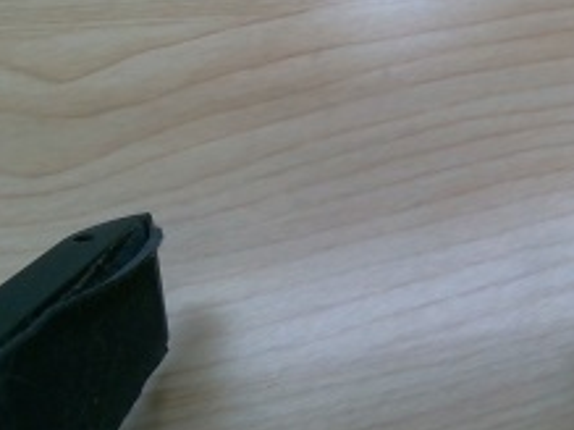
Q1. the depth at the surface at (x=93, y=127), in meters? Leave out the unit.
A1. 0.133

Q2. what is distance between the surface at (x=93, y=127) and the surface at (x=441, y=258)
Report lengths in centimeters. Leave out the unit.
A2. 8.1

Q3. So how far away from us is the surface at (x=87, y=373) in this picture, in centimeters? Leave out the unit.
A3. 7.2

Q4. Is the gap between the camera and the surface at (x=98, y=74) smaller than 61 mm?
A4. no

